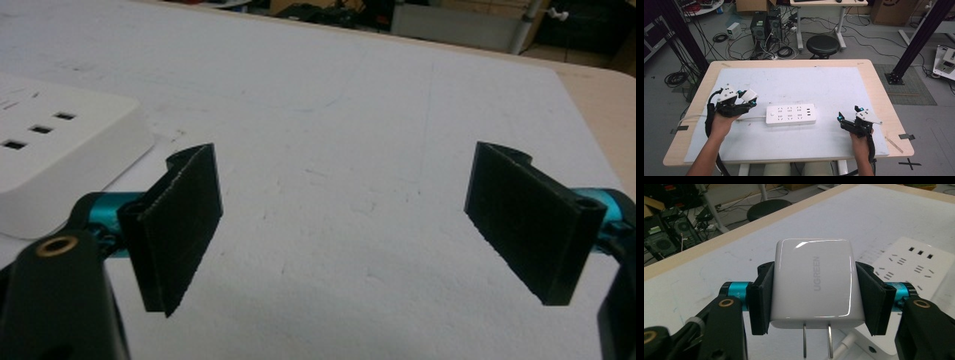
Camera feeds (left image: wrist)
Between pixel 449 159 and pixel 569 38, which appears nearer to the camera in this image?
pixel 449 159

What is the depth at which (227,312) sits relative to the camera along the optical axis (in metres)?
0.128

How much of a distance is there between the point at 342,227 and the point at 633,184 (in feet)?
0.631

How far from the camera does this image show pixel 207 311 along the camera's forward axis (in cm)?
12.9

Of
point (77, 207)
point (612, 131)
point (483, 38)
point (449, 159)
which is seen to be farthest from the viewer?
point (483, 38)

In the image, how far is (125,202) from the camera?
78mm

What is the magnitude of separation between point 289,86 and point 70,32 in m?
0.276

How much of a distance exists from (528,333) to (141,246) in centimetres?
14.3

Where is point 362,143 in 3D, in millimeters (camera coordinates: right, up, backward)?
(30, 25, -221)

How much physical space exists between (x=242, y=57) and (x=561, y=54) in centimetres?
237.7

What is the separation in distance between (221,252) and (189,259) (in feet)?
0.225

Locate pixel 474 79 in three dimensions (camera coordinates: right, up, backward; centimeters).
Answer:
(15.2, 9.8, -31.4)

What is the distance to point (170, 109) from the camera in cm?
24.1

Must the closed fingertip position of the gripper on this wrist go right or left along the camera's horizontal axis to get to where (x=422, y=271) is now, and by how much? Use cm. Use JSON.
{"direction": "right", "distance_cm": 3.9}

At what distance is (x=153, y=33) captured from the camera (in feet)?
1.203

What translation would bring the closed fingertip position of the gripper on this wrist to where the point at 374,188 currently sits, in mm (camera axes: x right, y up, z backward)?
(24, 2, -76)

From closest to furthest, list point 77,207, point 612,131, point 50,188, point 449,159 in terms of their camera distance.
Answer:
1. point 77,207
2. point 50,188
3. point 449,159
4. point 612,131

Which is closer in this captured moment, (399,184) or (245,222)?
(245,222)

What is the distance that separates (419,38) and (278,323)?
1851 millimetres

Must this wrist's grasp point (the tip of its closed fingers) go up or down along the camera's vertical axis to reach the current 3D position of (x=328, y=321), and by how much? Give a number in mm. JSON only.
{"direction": "down", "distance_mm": 49}

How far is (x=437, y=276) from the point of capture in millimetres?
146

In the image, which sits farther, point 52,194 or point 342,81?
point 342,81

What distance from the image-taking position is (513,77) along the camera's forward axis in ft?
1.063

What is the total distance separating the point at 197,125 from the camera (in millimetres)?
228

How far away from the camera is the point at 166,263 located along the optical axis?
7.2cm

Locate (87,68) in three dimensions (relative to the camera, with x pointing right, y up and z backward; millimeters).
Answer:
(-206, 100, -291)

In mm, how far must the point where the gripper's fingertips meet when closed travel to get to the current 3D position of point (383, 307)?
54
